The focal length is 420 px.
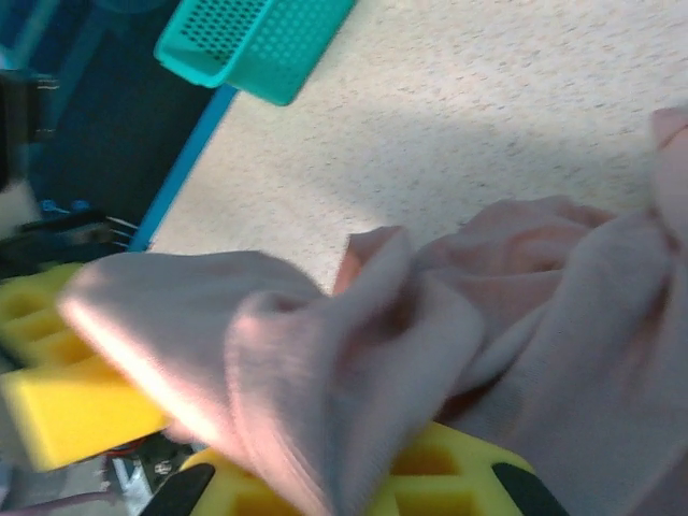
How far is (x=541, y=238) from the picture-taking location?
0.26m

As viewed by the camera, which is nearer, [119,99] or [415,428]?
[415,428]

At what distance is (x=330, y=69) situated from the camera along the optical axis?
0.51 meters

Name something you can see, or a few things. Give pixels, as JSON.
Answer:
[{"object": "t-shirt", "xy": [354, 366]}]

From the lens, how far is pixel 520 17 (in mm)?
363

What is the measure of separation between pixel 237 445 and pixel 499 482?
4.0cm

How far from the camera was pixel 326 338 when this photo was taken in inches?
3.19

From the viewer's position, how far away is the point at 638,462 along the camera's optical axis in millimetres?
193

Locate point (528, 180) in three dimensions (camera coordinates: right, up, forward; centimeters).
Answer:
(13.6, 6.1, 31.2)

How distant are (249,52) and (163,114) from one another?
29.1cm

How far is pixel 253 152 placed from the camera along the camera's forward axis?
1.833 ft

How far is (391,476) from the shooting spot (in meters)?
0.06

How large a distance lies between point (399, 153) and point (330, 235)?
0.341ft

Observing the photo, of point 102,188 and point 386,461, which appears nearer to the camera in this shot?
point 386,461

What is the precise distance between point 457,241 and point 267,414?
251 mm

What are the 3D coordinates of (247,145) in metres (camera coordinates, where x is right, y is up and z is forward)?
(-0.133, 0.159, 0.571)

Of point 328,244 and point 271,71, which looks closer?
point 328,244

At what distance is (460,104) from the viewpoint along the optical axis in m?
0.37
